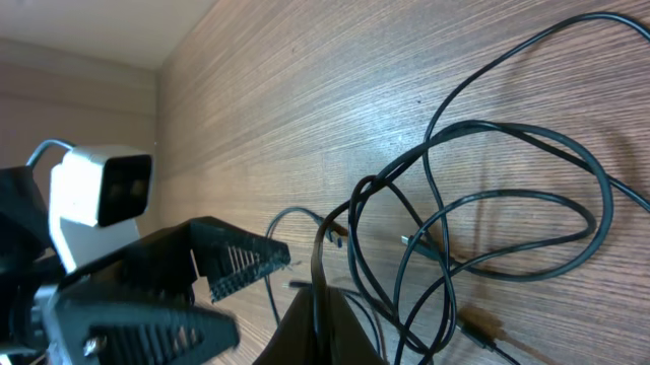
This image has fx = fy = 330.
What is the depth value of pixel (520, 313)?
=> Close to 202 mm.
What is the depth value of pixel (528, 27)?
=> Close to 197 mm.
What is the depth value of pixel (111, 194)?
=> Close to 183 mm.
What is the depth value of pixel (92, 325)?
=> Close to 146 mm.
